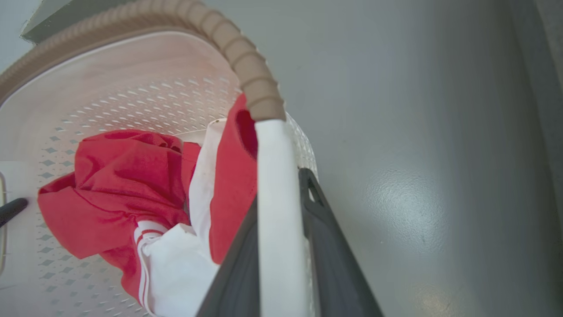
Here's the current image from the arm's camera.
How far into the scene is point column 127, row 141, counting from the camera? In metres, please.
0.197 m
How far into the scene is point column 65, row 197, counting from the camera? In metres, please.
0.186 m
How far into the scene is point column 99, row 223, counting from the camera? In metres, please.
0.184 m
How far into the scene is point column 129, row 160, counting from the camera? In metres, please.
0.193 m
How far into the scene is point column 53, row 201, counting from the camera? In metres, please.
0.187 m
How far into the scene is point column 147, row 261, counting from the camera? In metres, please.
0.178 m
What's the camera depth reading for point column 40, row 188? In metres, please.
0.194 m
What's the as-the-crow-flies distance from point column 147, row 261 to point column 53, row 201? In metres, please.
0.107 m
